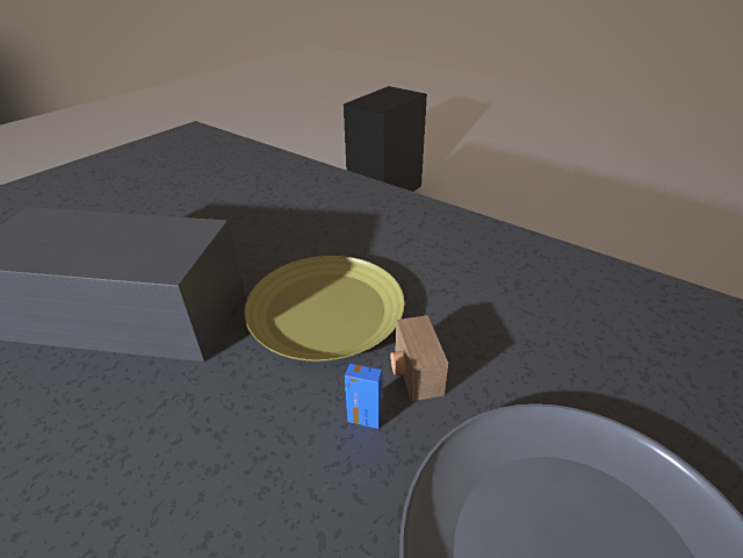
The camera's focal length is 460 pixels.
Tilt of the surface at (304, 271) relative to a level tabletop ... 27°
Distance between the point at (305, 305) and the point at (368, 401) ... 0.18 m
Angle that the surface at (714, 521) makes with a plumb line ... 64°
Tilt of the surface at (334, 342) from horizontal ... 0°
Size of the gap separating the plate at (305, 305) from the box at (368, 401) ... 0.05 m
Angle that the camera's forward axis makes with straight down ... 52°
